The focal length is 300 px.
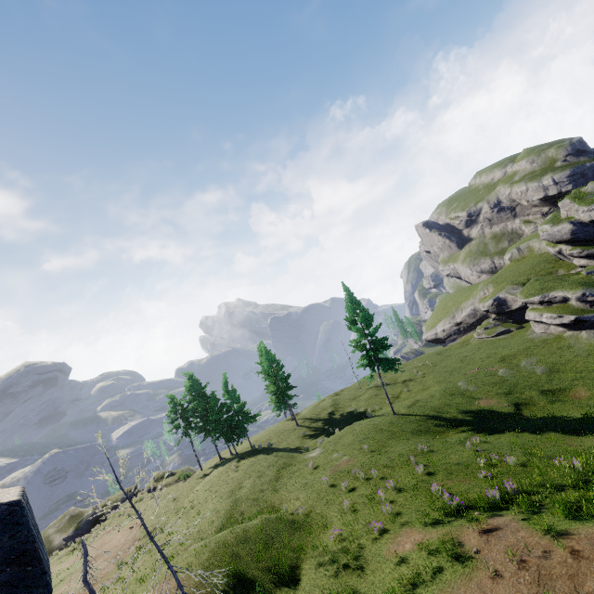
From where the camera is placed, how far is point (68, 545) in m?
43.3

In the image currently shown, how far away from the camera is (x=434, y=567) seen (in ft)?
39.0

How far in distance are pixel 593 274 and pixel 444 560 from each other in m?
40.7

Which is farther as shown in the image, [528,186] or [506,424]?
[528,186]

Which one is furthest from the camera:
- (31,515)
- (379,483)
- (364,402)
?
(364,402)

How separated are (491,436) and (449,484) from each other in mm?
8616

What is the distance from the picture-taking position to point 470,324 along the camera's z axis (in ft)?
176

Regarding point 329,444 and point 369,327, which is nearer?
point 329,444

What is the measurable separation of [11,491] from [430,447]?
83.8 feet

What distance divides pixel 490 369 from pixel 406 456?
792 inches

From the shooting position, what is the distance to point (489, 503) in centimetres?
1488

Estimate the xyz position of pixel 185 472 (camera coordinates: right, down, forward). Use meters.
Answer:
(-15.75, 24.76, 41.81)

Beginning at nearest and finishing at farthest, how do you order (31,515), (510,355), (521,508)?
(31,515) → (521,508) → (510,355)

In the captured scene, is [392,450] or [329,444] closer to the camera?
[392,450]

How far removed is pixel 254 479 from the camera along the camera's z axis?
1105 inches

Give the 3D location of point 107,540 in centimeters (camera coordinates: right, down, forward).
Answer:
(-2219, 2848, 3472)

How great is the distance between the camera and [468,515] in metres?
14.1

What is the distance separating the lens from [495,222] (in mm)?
65938

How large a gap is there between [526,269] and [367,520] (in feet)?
158

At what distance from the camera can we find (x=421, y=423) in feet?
92.3

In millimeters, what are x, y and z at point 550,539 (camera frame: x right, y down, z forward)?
(9241, 8836, 10812)

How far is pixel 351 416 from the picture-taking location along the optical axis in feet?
132

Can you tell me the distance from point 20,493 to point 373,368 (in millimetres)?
31106
